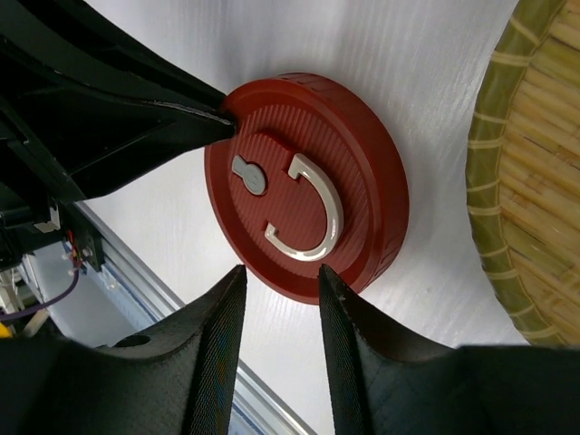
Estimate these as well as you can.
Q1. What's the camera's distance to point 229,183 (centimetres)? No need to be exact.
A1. 21cm.

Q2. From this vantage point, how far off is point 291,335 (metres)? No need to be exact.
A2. 0.24m.

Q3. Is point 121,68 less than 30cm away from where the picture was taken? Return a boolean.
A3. True

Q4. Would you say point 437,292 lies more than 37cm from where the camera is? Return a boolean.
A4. False

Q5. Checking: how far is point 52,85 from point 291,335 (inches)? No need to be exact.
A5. 8in.

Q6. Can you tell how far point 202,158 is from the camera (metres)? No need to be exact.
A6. 0.23m.

